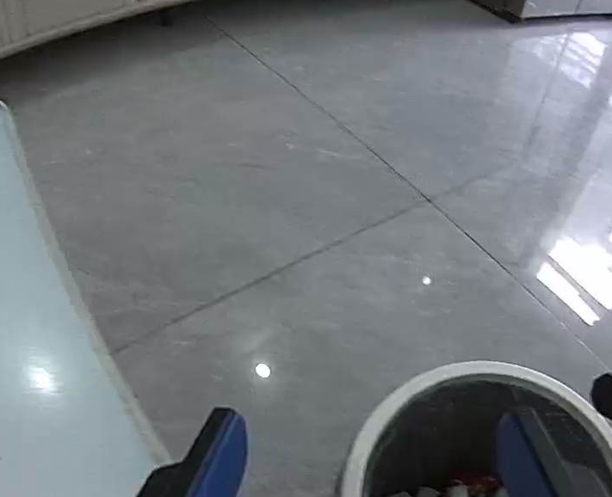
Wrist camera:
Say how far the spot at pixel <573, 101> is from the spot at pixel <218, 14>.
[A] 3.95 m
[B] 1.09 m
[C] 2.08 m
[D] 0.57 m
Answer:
B
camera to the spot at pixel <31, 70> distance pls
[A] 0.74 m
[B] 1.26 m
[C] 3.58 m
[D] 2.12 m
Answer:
B
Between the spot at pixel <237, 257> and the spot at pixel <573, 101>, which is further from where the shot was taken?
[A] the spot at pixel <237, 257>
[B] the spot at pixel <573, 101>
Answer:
B
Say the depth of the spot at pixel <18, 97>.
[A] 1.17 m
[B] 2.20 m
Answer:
A
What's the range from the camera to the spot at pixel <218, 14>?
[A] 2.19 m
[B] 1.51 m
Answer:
B
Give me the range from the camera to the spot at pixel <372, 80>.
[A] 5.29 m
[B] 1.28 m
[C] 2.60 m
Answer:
B
